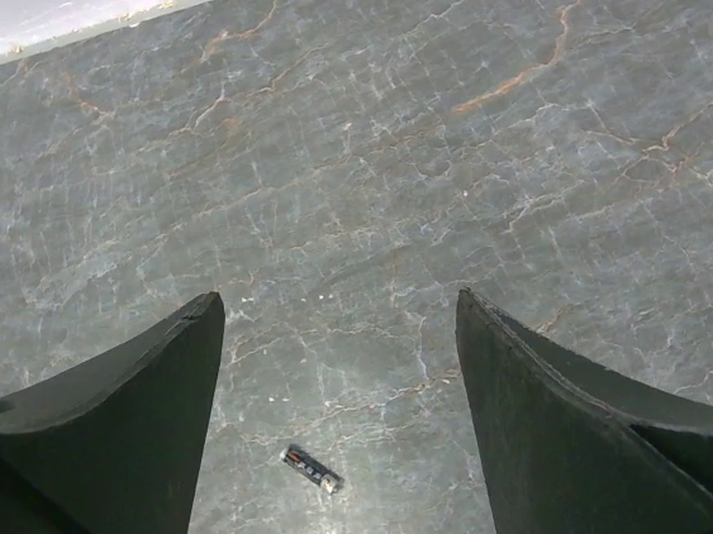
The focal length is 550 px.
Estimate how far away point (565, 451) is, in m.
0.077
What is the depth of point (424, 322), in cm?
35.6
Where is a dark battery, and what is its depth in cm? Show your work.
Location: (295, 457)
Edge pixels: (285, 450), (338, 488)
Size in pixels = √((338 − 285)² + (488 − 450)²) = 65 px
Physical size ≈ 4.1 cm
Depth = focal length × physical size ÷ size in pixels = 550 × 4.1 ÷ 65 = 34.7 cm
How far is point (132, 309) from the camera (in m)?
0.435
